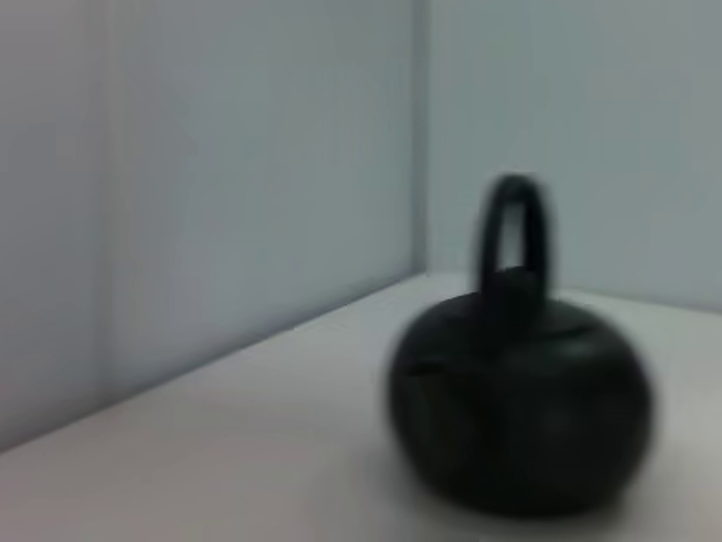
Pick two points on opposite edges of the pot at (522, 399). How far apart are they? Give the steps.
True size ≈ 11.2 cm
Edges: (396, 436), (598, 316)
Apparent size = √((598 - 396)² + (436 - 316)²) = 235 px
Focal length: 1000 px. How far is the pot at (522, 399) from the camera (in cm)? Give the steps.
Depth = focal length × true size / apparent size = 1000 × 11.2 / 235 = 47.7 cm
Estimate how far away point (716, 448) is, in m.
0.541
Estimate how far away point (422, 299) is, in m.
0.826
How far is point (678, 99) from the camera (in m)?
0.803
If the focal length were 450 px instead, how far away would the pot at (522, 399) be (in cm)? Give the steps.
Depth = focal length × true size / apparent size = 450 × 11.2 / 235 = 21.4 cm
